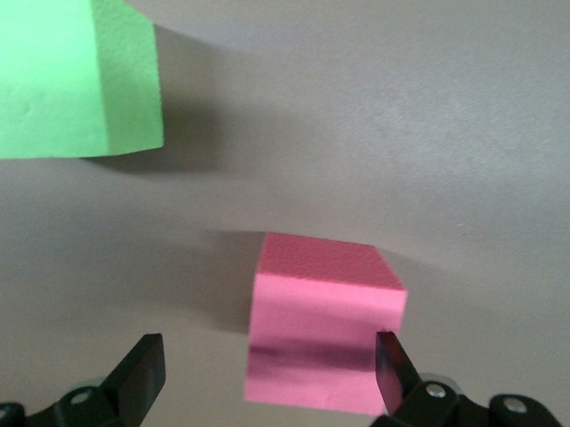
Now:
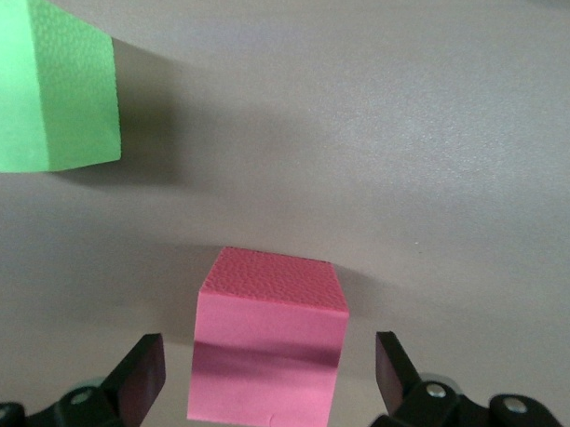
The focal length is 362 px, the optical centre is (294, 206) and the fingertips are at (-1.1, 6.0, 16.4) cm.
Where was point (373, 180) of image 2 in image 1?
[416, 161]
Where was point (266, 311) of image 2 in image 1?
[323, 291]
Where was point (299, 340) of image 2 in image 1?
[356, 320]
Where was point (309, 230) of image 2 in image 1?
[353, 214]
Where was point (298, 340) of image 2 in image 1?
[355, 320]
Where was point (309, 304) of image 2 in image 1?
[366, 283]
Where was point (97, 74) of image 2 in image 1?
[143, 60]
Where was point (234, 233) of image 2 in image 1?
[277, 219]
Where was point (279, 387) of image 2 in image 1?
[336, 367]
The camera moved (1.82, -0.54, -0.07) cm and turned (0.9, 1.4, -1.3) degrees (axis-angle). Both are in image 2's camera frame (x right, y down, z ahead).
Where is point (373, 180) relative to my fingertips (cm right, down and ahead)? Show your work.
In image 1: (416, 161)
Lens distortion: small
Corrected for the turn = (416, 161) rotated by (-0.9, -1.4, 1.3) degrees = (407, 170)
Shift in x = 407 - 373 = 34 px
Pixels from centre = 407 - 294 = 113 px
Depth = (focal length * move right - pixels from centre * move ahead) / shift = (362 * 1.82 - 113 * (-0.07)) / 34 = (658.84 - (-7.91)) / 34 = 666.75 / 34 = 19.6 cm
Right of the camera = (x - centre x) * depth / focal length = (373 - 294) * 19.6 / 362 = 4.3 cm
Down from the camera = (y - centre y) * depth / focal length = (180 - 206) * 19.6 / 362 = -1.4 cm
From the fingertips = (right, down, depth) - fingertips = (4.3, -1.4, 19.6) - (-1.1, 6.0, 16.4) = (5.4, -7.4, 3.2) cm
Between the fingers? no
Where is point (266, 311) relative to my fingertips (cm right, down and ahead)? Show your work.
In image 1: (323, 291)
Lens distortion: small
Corrected for the turn = (323, 291) rotated by (-0.9, -1.4, 1.3) degrees = (312, 297)
Shift in x = 312 - 266 = 46 px
Pixels from centre = 312 - 294 = 18 px
Depth = (focal length * move right - pixels from centre * move ahead) / shift = (362 * 1.82 - 18 * (-0.07)) / 46 = (658.84 - (-1.26)) / 46 = 660.1 / 46 = 14.3 cm
Right of the camera = (x - centre x) * depth / focal length = (266 - 294) * 14.3 / 362 = -1.1 cm
Down from the camera = (y - centre y) * depth / focal length = (311 - 206) * 14.3 / 362 = 4.1 cm
From the fingertips = (right, down, depth) - fingertips = (-1.1, 4.1, 14.3) - (-1.1, 6.0, 16.4) = (0.0, -1.9, -2.1) cm
Between the fingers? no
